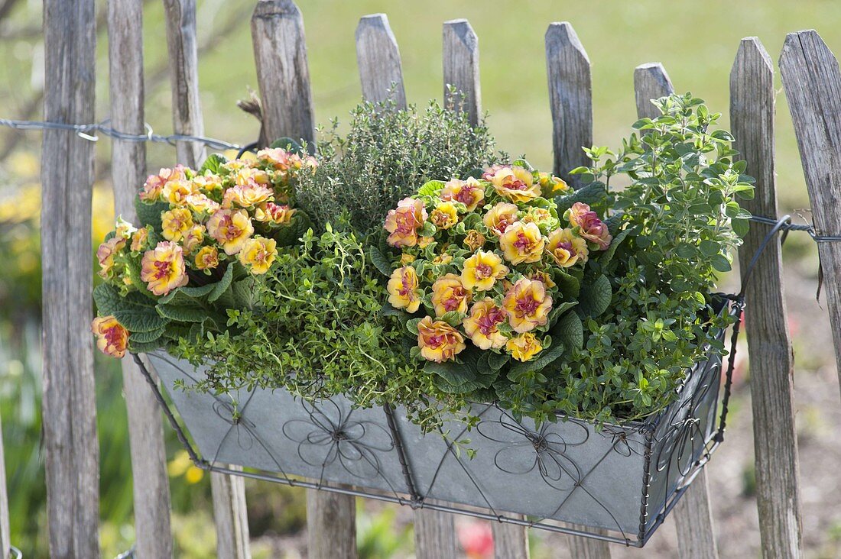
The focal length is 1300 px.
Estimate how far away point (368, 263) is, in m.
1.259
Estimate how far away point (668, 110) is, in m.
1.194
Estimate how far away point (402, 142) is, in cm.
127.2
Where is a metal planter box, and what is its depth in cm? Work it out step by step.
Location: (446, 476)
Edge pixels: (176, 431), (694, 473)
Apparent size = sqrt((694 - 176)^2 + (473 - 431)^2) = 520 px
Physical size ≈ 51.6 cm
Distance = focal length * physical size / apparent size = 1300 * 51.6 / 520 = 129.0 cm
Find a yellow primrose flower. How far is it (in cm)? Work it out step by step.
Location: (163, 268)
Edge pixels: (158, 294), (169, 240)
Apparent size = sqrt((169 - 158)^2 + (294 - 240)^2) = 55 px
Physical size ≈ 5.3 cm
Distance = focal length * physical size / apparent size = 1300 * 5.3 / 55 = 125.3 cm
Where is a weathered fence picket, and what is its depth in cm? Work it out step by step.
Location: (767, 310)
Edge pixels: (751, 37), (784, 554)
Apparent size = sqrt((784 - 751)^2 + (554 - 37)^2) = 518 px
Physical size ≈ 53.7 cm
Distance = focal length * physical size / apparent size = 1300 * 53.7 / 518 = 134.8 cm
